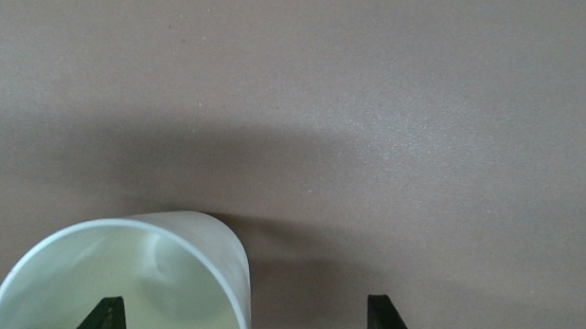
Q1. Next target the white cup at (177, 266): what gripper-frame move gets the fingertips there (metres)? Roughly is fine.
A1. Left 0.03m, up 0.00m, forward 0.03m

